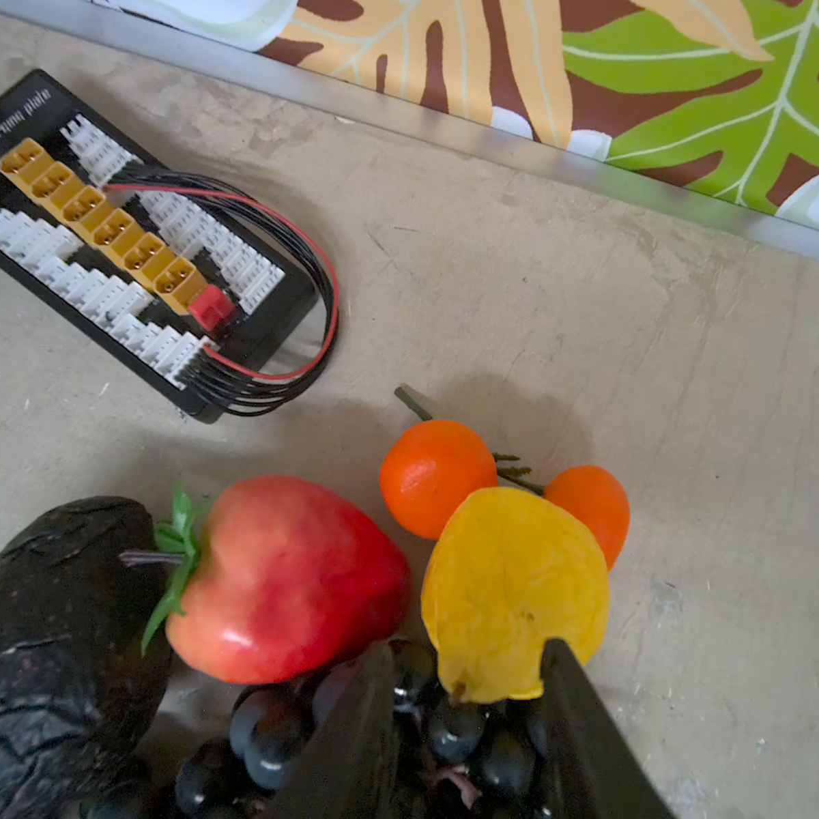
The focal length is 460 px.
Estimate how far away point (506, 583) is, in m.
0.125
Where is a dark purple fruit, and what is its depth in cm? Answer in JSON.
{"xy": [458, 723], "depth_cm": 13.2}
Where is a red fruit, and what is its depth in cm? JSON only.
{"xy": [298, 590], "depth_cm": 13.5}
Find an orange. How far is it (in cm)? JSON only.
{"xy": [439, 465], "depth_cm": 16.0}
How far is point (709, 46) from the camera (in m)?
0.203
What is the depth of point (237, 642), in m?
0.130
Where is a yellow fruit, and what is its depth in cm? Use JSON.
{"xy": [516, 584], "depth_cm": 12.5}
